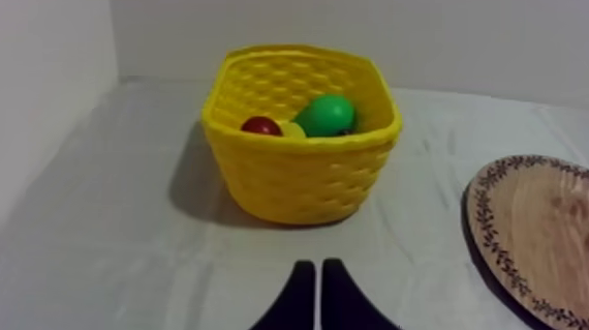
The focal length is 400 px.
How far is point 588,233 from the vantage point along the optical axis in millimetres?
362

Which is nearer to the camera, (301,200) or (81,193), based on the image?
(301,200)

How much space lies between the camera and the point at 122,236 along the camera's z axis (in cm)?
36.6

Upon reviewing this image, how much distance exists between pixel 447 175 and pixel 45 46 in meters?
0.543

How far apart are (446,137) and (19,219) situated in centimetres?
56.1

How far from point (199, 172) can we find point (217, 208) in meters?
0.069

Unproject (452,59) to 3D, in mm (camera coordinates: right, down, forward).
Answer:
(270, -183, 635)

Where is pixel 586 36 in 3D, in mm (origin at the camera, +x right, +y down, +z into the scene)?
(551, -249, 580)

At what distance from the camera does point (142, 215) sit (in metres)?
0.392

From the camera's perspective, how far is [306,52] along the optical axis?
0.503 meters

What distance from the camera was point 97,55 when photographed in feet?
1.920

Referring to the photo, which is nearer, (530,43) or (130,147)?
(130,147)

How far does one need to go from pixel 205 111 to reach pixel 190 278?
149 mm

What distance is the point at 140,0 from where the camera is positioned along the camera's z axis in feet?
1.955

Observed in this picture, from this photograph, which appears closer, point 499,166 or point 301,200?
point 301,200

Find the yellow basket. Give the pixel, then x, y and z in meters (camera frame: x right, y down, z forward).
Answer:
[303, 177], at (0.007, 0.010, 0.332)

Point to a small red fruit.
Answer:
(260,127)

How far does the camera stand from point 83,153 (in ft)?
1.576

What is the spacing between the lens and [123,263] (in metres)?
0.338

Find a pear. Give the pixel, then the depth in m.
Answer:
[327, 114], 0.458 m
